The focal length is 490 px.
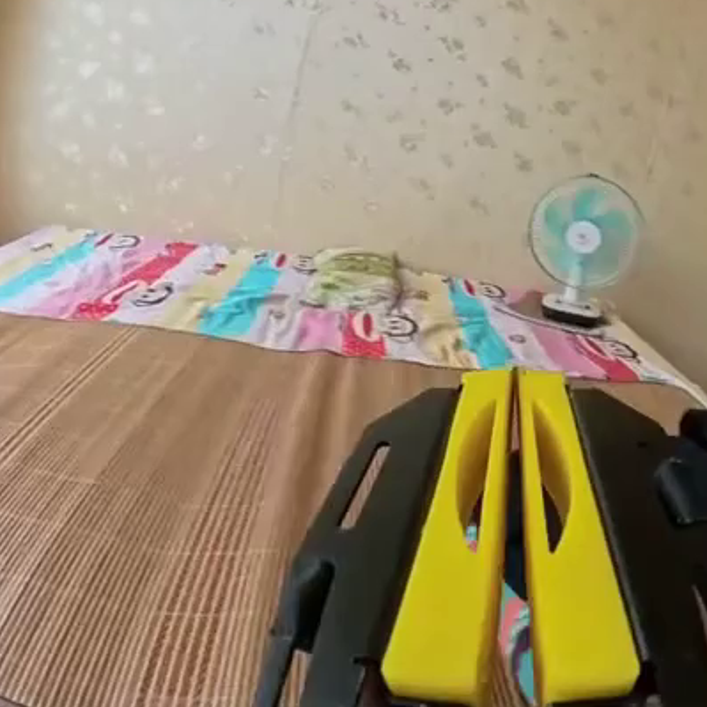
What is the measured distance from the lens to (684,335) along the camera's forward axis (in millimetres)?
1903

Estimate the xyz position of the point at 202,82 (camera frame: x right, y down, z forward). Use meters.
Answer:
(-0.631, -1.014, 1.772)

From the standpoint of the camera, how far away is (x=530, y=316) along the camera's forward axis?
5.319ft

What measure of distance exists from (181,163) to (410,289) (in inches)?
40.62

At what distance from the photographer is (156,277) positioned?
1572 mm

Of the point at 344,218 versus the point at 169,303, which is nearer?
the point at 169,303

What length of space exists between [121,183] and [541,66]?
1695mm

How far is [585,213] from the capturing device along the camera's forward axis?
1.50 metres

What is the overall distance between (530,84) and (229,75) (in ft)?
3.72

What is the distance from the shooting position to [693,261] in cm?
178.6

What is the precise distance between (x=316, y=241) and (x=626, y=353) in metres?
1.21

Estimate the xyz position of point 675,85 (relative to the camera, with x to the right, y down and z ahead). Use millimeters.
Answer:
(1211, -1135, 1552)

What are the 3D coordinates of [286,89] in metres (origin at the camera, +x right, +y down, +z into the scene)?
(-0.299, -0.967, 1.752)

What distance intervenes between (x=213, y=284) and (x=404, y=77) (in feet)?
3.27

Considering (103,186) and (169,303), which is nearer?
(169,303)

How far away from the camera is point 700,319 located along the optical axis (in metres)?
1.87

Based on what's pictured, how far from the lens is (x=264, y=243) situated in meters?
1.95

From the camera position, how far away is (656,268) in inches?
71.69

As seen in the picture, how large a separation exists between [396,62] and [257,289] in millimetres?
964

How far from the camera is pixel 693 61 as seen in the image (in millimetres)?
1504
